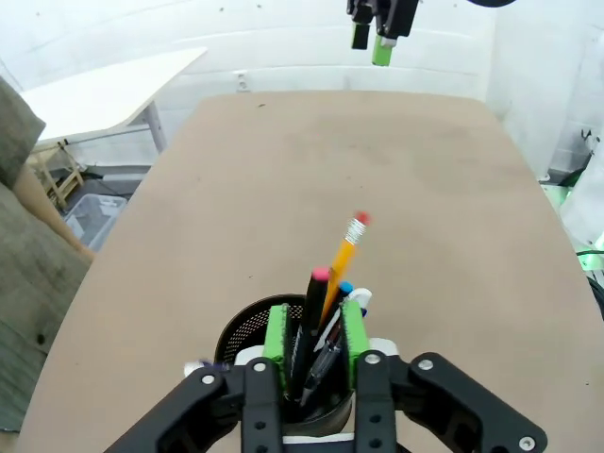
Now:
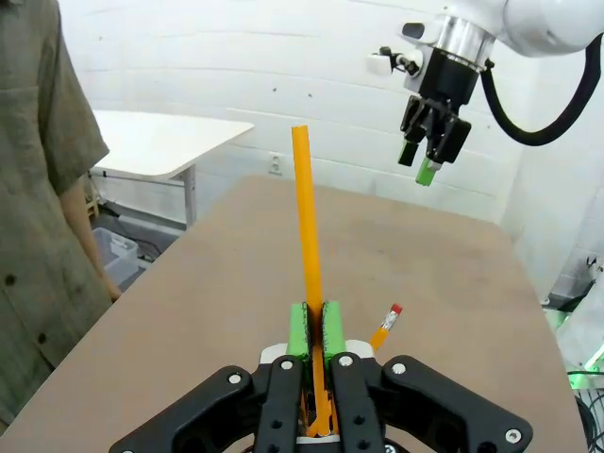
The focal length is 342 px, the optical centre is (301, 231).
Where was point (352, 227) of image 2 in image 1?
[321, 131]
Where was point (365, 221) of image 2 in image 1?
[335, 121]
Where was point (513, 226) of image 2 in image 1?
[500, 103]
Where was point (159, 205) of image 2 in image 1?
[137, 154]
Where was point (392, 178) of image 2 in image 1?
[365, 71]
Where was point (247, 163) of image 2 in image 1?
[213, 89]
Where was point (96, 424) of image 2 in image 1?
[95, 409]
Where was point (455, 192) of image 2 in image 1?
[433, 75]
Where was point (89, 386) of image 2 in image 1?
[81, 371]
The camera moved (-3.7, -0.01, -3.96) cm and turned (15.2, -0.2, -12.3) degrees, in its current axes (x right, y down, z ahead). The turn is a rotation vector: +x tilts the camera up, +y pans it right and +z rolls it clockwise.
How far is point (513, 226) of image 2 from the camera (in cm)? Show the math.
Same point in image 1: (500, 103)
Lens distortion: too large to triangulate
Estimated depth ≈ 145.8 cm
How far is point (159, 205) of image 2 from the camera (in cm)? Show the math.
Same point in image 1: (137, 154)
Lens distortion: too large to triangulate
Estimated depth ≈ 203.4 cm
